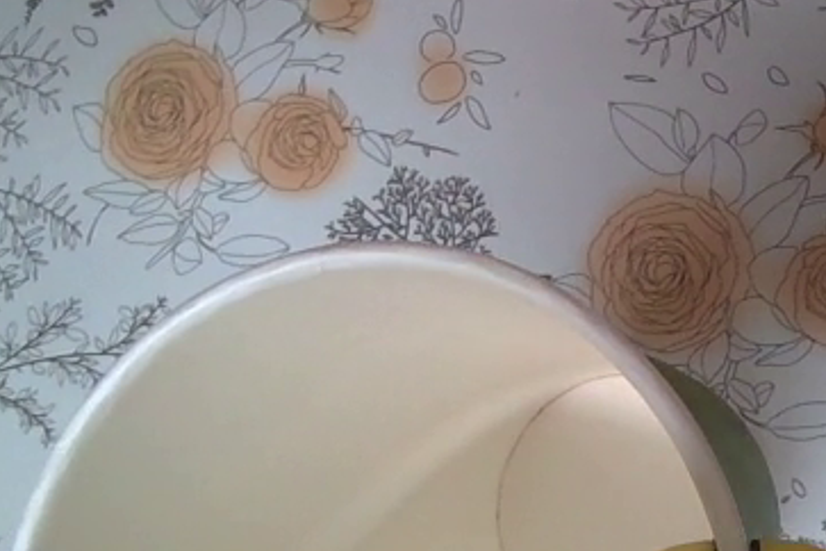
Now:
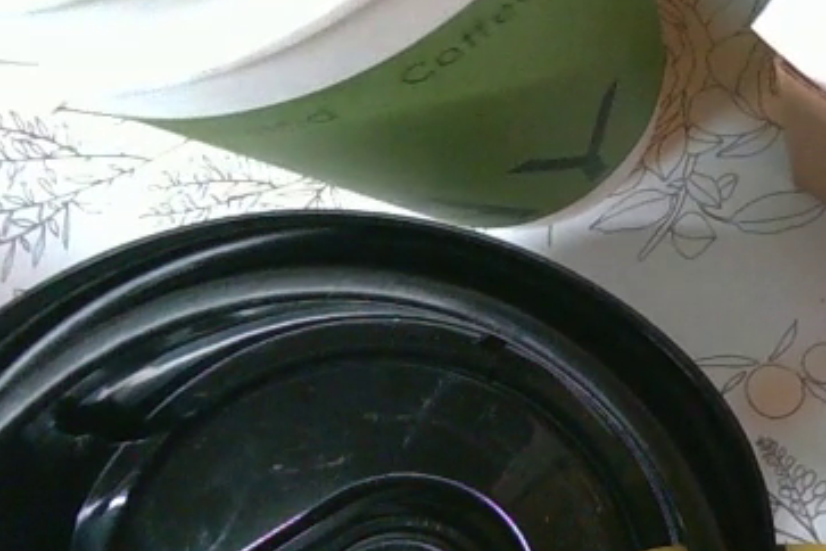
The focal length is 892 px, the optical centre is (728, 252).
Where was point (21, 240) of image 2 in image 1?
[702, 29]
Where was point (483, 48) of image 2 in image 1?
moved
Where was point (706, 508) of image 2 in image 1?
moved
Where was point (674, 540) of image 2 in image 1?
on the gripper
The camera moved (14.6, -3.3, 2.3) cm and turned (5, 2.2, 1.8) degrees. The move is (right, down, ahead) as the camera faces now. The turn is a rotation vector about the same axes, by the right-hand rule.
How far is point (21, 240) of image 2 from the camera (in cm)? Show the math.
In image 1: (702, 29)
Lens distortion: too large to triangulate
Estimated depth ≈ 20.2 cm
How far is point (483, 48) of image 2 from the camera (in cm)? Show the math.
In image 1: it moved, so can't triangulate
Estimated depth ≈ 10.5 cm
